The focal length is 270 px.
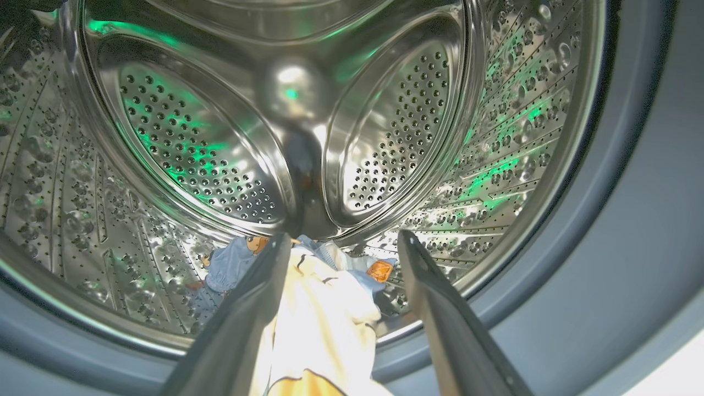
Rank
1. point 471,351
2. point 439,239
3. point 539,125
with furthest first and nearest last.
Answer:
1. point 439,239
2. point 539,125
3. point 471,351

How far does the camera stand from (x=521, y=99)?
0.29m

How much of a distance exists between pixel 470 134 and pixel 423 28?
15.3cm

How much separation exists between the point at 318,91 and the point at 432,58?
162 mm

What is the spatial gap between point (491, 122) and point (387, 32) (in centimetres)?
17.4

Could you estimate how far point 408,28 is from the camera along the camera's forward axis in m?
0.34

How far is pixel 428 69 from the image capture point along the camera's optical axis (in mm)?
372

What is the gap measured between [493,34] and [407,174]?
8.29 inches

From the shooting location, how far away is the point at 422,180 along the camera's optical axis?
425 mm

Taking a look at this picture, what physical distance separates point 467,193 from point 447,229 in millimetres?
54

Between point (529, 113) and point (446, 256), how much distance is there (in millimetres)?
182

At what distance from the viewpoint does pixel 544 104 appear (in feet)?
0.87

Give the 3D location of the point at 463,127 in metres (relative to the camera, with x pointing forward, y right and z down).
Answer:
(0.382, 0.157, -0.090)

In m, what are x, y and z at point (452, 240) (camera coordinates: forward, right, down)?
(0.334, 0.124, 0.061)

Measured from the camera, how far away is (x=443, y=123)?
1.305ft

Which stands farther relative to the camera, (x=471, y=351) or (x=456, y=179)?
(x=456, y=179)

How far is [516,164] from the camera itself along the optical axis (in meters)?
0.29

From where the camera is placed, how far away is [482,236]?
0.30 m

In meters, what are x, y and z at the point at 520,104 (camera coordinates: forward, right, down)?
(0.294, 0.185, -0.096)

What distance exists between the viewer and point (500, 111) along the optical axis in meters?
0.32

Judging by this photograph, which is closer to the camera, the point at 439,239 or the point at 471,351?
the point at 471,351

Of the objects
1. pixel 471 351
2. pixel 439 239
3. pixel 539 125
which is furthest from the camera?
pixel 439 239
